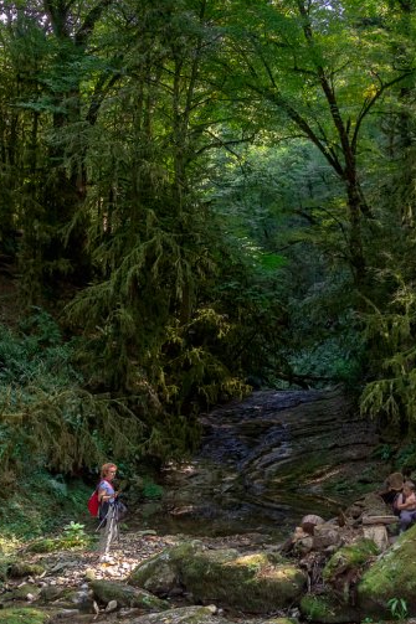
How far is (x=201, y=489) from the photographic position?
13.2 meters

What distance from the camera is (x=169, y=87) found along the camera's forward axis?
16.2 m

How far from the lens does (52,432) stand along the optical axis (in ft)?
36.3

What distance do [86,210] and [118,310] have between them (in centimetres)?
316

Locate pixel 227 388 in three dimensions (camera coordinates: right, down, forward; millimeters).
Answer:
(583, 2212, 17745)

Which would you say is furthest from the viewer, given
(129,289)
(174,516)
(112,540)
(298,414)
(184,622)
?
(298,414)

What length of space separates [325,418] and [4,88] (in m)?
12.0

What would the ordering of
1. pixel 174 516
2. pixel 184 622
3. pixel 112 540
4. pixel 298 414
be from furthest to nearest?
1. pixel 298 414
2. pixel 174 516
3. pixel 112 540
4. pixel 184 622

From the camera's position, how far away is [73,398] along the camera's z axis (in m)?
11.9

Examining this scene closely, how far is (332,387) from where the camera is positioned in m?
21.3

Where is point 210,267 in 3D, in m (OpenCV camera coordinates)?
(0.08, -1.10, 15.48)

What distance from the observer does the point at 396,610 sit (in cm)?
657

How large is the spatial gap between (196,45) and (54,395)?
8.86 metres

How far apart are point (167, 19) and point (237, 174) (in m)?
5.94

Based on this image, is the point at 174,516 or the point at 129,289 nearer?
the point at 174,516

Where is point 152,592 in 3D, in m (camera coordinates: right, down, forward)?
(-0.73, 3.71, 8.19)

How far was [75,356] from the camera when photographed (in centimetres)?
1410

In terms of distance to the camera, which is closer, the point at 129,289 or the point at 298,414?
the point at 129,289

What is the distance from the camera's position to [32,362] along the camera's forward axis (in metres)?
13.3

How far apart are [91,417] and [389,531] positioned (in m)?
6.25

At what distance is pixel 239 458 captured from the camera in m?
15.1

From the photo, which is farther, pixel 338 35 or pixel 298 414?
pixel 298 414

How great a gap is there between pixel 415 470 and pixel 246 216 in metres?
9.76
